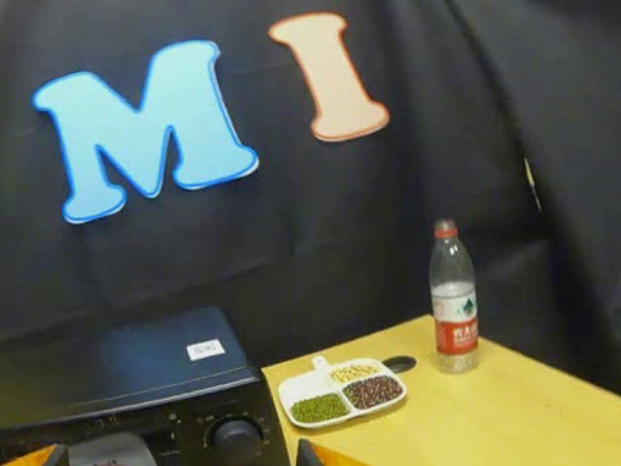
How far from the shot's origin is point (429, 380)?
24.14 inches

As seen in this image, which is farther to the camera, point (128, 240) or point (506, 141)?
point (506, 141)

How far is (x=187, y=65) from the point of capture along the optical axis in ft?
2.633

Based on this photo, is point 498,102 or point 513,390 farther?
point 498,102

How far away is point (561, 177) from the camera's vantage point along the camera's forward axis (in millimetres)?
761

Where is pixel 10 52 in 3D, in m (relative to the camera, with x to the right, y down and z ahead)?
(-0.530, -0.411, 0.695)

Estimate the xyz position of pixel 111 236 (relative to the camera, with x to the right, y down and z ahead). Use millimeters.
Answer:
(-337, 4, 752)

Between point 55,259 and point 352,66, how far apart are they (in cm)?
71.2

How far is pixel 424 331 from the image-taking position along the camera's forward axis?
77.9cm

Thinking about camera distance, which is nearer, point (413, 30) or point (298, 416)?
point (298, 416)

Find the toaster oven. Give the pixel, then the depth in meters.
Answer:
(120, 423), 0.283 meters

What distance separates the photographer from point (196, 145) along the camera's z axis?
2.635 feet

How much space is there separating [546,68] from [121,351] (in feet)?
2.771

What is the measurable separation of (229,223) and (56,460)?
71.8cm

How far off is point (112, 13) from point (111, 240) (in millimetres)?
509

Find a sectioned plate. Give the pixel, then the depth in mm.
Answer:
(342, 394), 582 mm

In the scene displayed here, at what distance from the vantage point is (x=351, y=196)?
89.3cm

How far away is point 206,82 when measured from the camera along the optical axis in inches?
32.00

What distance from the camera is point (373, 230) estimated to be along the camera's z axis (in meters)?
0.905
